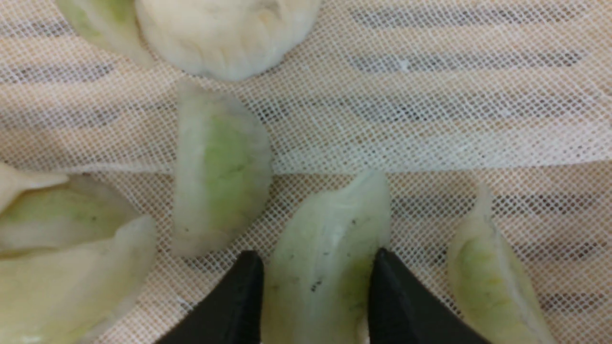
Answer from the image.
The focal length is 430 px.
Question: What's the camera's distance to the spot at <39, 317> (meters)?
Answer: I'd estimate 0.095 m.

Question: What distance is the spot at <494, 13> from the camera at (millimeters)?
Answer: Its depth is about 128 mm.

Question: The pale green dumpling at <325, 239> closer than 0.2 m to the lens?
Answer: yes

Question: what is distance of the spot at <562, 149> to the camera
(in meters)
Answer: Maybe 0.124 m.

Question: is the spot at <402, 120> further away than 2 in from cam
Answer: yes

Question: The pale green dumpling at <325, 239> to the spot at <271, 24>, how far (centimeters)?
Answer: Estimated: 5.6 cm.

